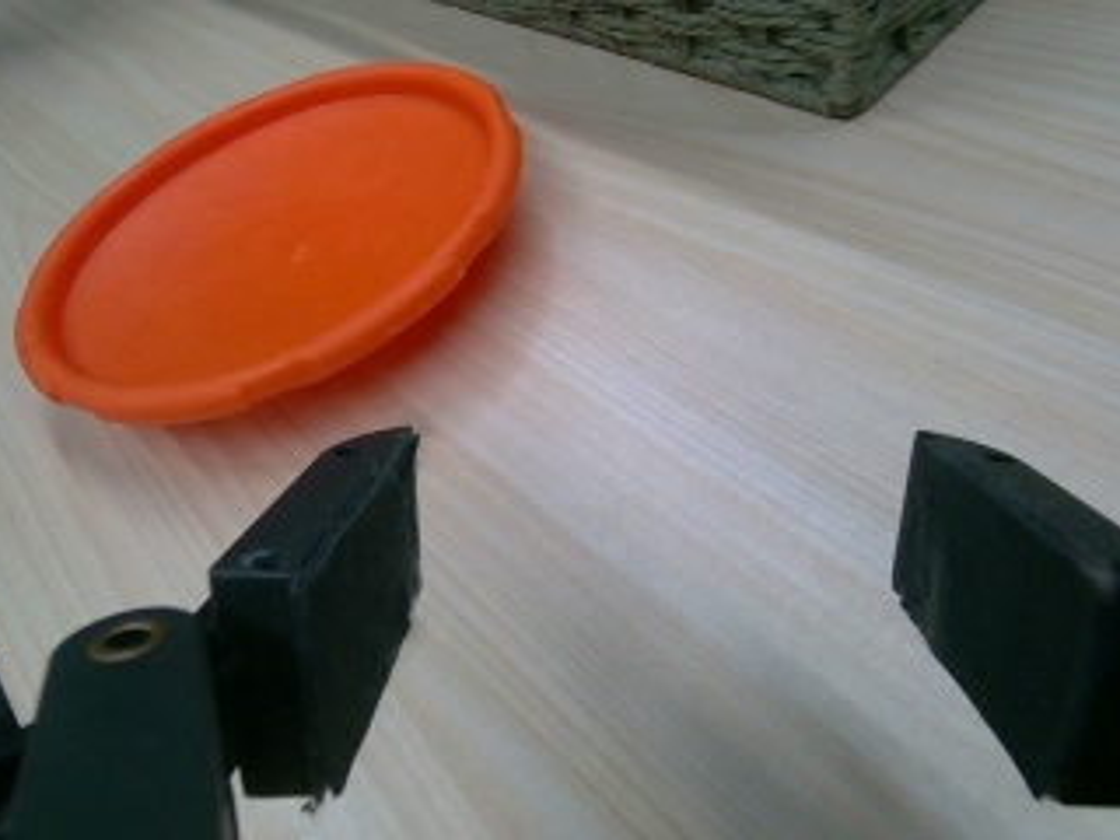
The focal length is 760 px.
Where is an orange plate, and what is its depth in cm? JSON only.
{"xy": [299, 225], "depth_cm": 23.6}
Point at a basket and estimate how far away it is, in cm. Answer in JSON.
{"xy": [817, 54], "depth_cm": 20.8}
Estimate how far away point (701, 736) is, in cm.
13.1
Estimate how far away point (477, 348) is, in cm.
19.7
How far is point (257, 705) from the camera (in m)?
0.067
